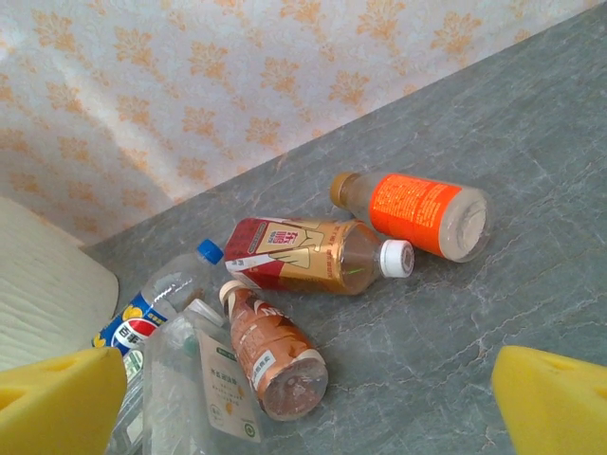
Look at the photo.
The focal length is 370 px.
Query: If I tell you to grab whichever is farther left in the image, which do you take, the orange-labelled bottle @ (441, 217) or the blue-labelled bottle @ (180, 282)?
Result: the blue-labelled bottle
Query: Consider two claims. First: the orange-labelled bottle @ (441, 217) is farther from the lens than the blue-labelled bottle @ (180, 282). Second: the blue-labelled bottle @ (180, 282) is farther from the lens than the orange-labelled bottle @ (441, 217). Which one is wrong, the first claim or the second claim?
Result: the first claim
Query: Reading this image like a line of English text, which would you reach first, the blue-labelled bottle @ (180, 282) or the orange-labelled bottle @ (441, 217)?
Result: the blue-labelled bottle
